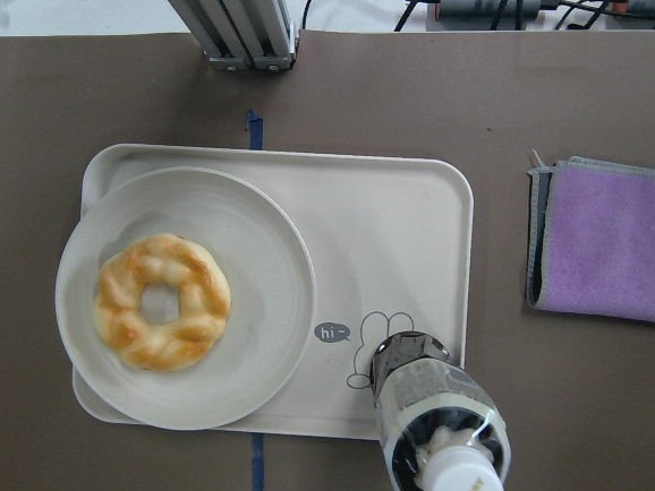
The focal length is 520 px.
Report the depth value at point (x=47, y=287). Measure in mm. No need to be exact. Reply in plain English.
It's roughly 432 mm from the lens.
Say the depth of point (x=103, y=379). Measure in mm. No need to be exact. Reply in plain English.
408 mm or so.
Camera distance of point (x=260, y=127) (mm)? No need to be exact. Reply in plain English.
421 mm or so.
